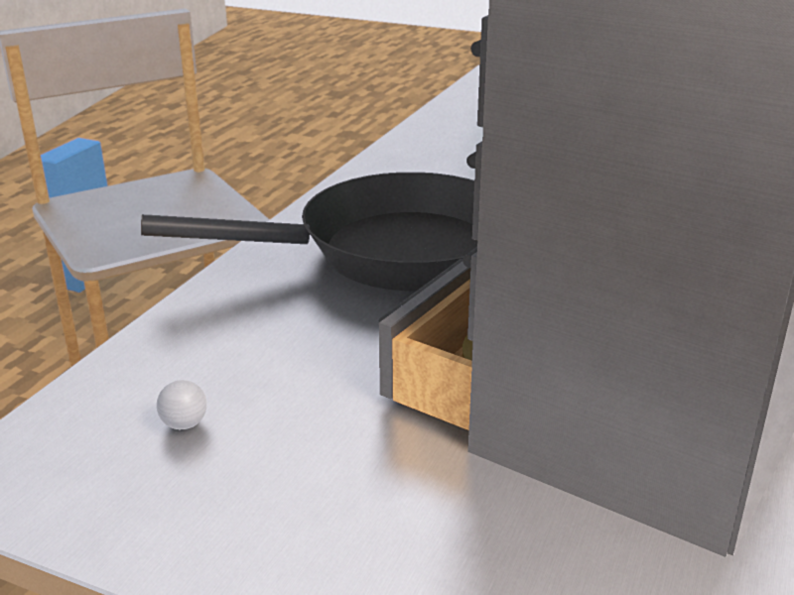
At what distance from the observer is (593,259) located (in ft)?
1.952

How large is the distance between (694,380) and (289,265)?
20.67 inches

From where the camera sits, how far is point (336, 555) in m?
0.633

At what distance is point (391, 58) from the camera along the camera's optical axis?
4.983 meters

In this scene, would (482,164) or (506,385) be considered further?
(506,385)

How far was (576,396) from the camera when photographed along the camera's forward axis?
648 mm

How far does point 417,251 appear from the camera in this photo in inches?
40.49

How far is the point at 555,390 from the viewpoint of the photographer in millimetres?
656

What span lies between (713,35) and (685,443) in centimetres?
26.4

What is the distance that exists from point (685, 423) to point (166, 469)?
0.382 metres

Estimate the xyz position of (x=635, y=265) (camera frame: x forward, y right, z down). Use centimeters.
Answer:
(57.9, 14.8, -2.0)

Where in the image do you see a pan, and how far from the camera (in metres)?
(363, 227), 1.082 metres

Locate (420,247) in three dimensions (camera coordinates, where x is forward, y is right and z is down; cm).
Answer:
(103.7, 2.6, -5.6)

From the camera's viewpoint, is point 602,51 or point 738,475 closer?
point 602,51

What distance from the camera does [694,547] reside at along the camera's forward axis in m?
0.640

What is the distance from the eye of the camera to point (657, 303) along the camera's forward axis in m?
0.582

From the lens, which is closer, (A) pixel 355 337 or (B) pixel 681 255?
(B) pixel 681 255

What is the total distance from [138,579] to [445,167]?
2.548 feet
